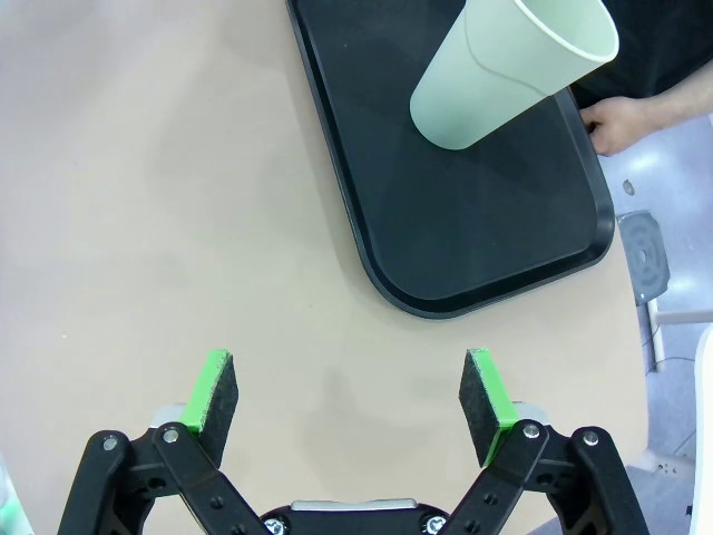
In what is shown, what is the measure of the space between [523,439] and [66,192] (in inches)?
12.68

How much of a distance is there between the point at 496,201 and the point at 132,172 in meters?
0.290

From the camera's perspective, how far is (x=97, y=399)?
23.4cm

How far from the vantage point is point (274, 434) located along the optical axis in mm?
262

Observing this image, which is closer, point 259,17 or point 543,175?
point 259,17

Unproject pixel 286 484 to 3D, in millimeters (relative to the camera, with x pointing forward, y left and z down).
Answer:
(258, 50, 148)

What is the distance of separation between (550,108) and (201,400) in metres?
0.403

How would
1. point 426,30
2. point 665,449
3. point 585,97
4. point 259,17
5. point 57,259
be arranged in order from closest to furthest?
point 57,259, point 259,17, point 426,30, point 585,97, point 665,449

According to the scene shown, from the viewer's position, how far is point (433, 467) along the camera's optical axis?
285mm

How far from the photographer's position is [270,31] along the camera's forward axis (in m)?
0.297

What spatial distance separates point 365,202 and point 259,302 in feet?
0.348

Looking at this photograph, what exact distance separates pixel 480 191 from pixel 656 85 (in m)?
0.318

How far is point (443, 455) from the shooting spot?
0.943ft

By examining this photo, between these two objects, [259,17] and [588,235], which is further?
[588,235]

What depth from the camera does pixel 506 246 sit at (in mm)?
318

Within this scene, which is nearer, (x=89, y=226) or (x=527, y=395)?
(x=89, y=226)

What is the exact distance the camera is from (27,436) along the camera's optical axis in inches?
8.40

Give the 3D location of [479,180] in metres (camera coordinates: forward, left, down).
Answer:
(0.320, -0.102, -0.081)

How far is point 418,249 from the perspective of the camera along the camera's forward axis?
29.9cm

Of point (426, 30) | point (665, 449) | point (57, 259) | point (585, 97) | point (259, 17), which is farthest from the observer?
point (665, 449)

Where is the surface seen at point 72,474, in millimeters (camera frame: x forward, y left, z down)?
(220, 212, 147)

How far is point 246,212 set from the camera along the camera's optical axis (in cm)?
27.6

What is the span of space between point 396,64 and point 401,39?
3.2cm
